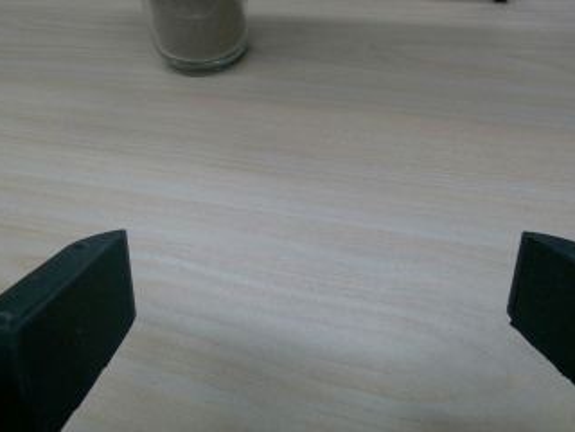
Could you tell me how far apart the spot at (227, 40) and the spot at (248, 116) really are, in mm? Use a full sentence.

Taking depth into account, the spot at (227, 40) and the spot at (248, 116) are 54 millimetres apart.

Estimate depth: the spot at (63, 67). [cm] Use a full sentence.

The estimated depth of the spot at (63, 67) from the camera is 24.5 centimetres.

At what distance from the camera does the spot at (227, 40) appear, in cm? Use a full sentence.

The spot at (227, 40) lies at roughly 22.1 centimetres from the camera.

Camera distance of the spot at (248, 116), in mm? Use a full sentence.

The camera is separated from the spot at (248, 116) by 201 millimetres.

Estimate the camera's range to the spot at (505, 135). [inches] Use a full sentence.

In camera coordinates, the spot at (505, 135) has a depth of 7.2 inches.

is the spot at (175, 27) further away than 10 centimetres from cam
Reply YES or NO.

YES

